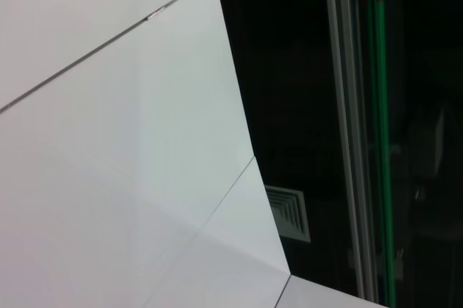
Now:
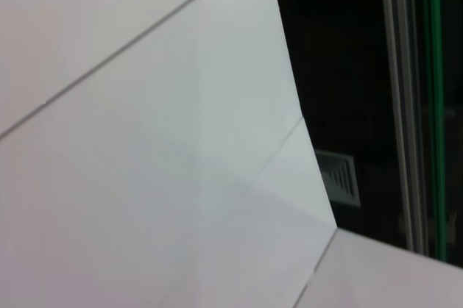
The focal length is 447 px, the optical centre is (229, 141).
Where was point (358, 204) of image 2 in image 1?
[308, 240]
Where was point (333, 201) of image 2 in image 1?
[283, 237]
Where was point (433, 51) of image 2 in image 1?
[378, 90]
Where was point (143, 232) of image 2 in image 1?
[67, 296]
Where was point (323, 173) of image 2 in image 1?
[274, 211]
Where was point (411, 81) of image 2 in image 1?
[357, 118]
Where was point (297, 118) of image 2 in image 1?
[248, 158]
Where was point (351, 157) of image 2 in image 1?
[301, 193]
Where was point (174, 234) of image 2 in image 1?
[106, 296]
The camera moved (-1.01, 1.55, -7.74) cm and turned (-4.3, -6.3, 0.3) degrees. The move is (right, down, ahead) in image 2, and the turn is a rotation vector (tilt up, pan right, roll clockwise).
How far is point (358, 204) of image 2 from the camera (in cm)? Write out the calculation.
In image 1: (308, 240)
Lens distortion: small
With the camera's turn undone = (308, 240) rotated by (4.3, 6.3, -0.3) degrees = (359, 207)
Parallax in y = 207 - 204 = 3 px, too small to triangulate
Estimated depth ≈ 404.9 cm
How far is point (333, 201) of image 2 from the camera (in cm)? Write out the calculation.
In image 1: (283, 237)
Lens distortion: small
With the camera's turn undone = (283, 237) rotated by (4.3, 6.3, -0.3) degrees = (333, 203)
Parallax in y = 203 - 201 = 2 px, too small to triangulate
Estimated depth ≈ 419.2 cm
